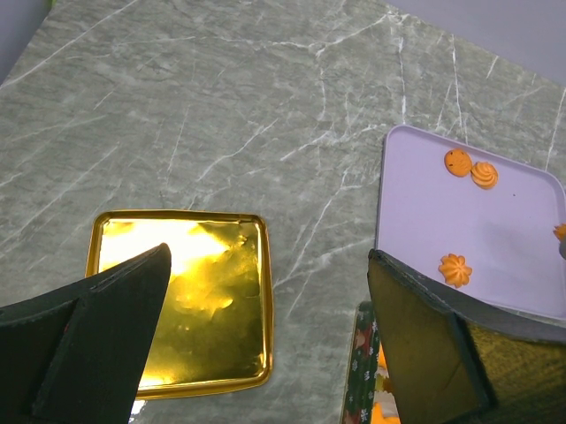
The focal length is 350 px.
the orange cookie at pixel (456, 159) physical width = 41 mm
the orange cookie at pixel (456, 159) depth (from camera) = 490 mm
distance the orange cookie at pixel (456, 159) to the lilac tray at pixel (435, 214) = 95 mm
the lilac tray at pixel (435, 214) distance from viewpoint = 459 mm
